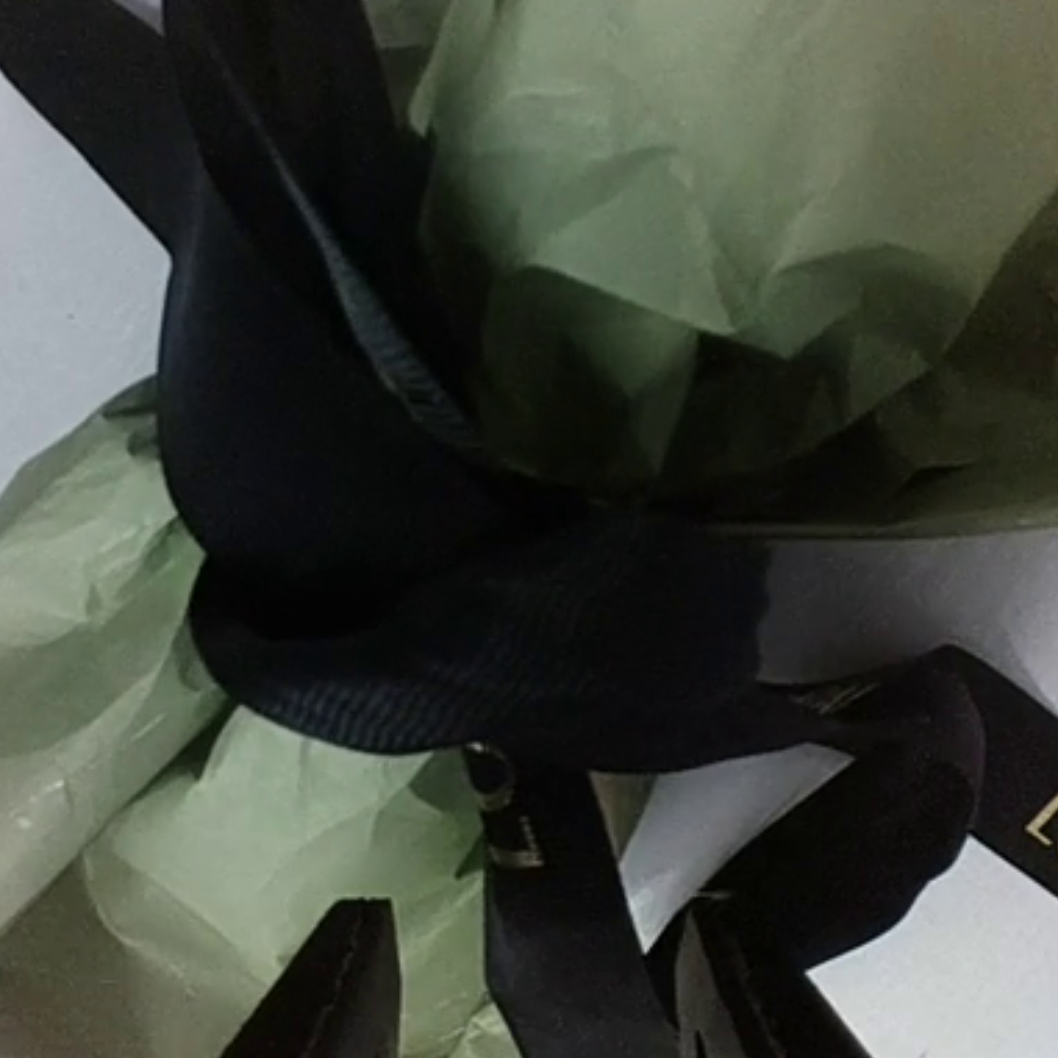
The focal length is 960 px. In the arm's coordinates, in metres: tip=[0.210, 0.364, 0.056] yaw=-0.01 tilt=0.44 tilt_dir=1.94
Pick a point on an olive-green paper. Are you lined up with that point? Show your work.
Olive-green paper: at (978, 140)
Going straight down, the gripper lands at: (562, 918)
Gap right in the picture ≈ 0.036 m
Gap up in the picture ≈ 0.077 m
Picture right, in the arm's axes = (cos(yaw), sin(yaw)) = (cos(-0.01), sin(-0.01)) = (1.000, -0.010)
Picture up, in the arm's axes = (-sin(yaw), cos(yaw)) = (0.010, 1.000)
Move = gap right × picture right + gap up × picture up = 0.036 × (1.000, -0.010) + 0.077 × (0.010, 1.000) = (0.037, 0.077) m
Goal = tip + move = (0.210, 0.364) + (0.037, 0.077) = (0.247, 0.441) m
Distance to move = √(0.037² + 0.077²) = 0.085 m
Lined up (within 0.02 m)? 0.085 ≥ 0.02, so no
